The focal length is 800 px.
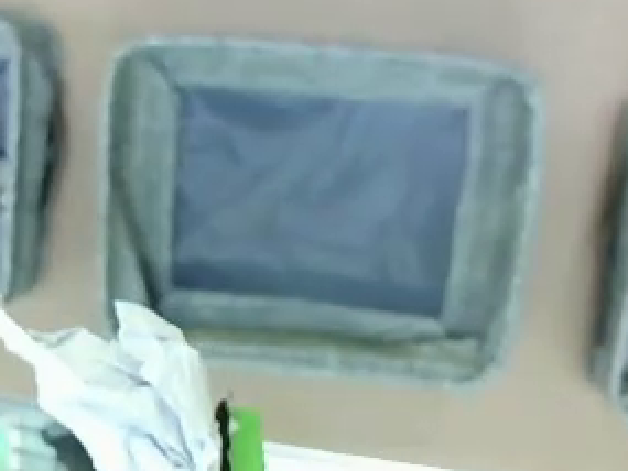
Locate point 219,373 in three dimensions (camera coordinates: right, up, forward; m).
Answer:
(-0.074, -0.110, 0.640)

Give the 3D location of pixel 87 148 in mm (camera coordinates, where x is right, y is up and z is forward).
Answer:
(-174, 68, 608)

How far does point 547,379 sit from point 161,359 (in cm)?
53.9

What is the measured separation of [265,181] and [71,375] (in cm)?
46.6

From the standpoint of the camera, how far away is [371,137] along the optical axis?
0.587 metres

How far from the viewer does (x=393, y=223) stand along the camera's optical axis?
0.600 meters

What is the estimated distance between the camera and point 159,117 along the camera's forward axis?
58.4 cm

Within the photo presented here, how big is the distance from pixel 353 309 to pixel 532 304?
0.139 meters

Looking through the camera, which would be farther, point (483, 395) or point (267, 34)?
point (483, 395)

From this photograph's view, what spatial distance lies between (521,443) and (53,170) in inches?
17.17

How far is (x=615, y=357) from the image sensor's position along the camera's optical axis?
0.530 m

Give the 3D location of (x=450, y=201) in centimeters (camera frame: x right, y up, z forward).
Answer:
(10.1, 2.5, 59.3)

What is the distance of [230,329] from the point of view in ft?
1.999

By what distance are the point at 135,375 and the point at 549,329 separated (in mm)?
526

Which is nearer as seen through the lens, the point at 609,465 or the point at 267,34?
the point at 267,34

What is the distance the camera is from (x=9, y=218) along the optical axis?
21.42 inches

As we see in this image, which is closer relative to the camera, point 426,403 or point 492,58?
point 492,58

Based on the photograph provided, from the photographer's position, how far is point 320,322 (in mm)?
617

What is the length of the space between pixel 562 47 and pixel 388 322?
0.243m

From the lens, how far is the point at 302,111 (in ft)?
1.922

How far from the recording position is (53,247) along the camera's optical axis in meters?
0.628
